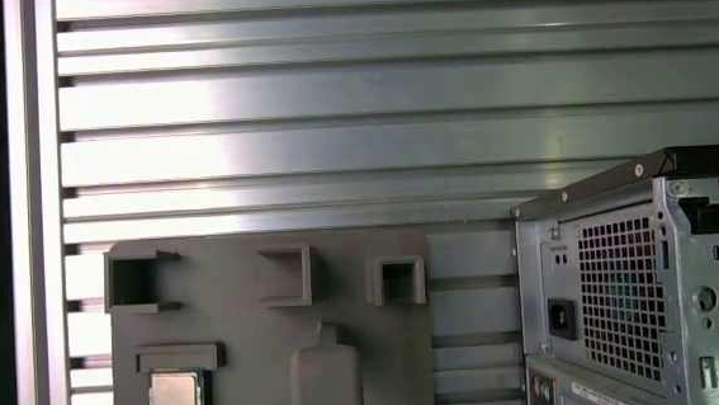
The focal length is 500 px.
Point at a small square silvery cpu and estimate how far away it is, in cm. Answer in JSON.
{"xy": [174, 394], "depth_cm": 32.8}
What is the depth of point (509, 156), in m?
0.36
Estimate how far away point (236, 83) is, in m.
0.36
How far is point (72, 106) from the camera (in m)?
0.35
